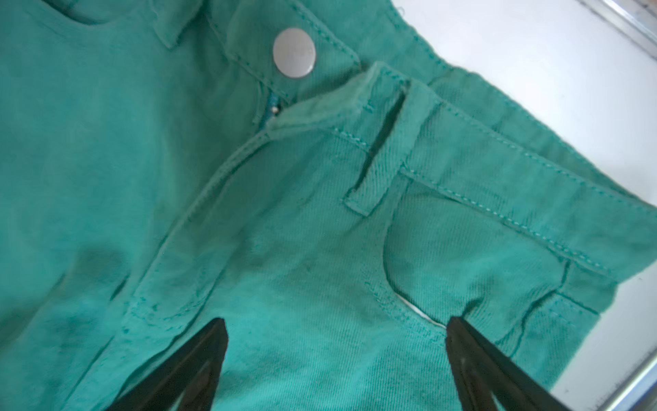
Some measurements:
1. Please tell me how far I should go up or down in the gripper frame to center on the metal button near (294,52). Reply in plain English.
In the gripper's own frame, the vertical correction needed to align with the metal button near (294,52) is 0.096 m up.
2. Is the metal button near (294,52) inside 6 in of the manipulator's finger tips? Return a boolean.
True
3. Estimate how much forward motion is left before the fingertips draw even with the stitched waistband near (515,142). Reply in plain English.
In the pointing direction, the distance still to close between the jaws and the stitched waistband near (515,142) is 0.048 m.
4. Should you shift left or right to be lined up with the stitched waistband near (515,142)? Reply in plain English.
In the photo, the stitched waistband near (515,142) is found to the right of the gripper.
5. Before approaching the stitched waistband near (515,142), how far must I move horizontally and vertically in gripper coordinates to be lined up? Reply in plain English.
To line the gripper up with the stitched waistband near (515,142) in its own frame, it should move 0.089 m right and 0.061 m up.
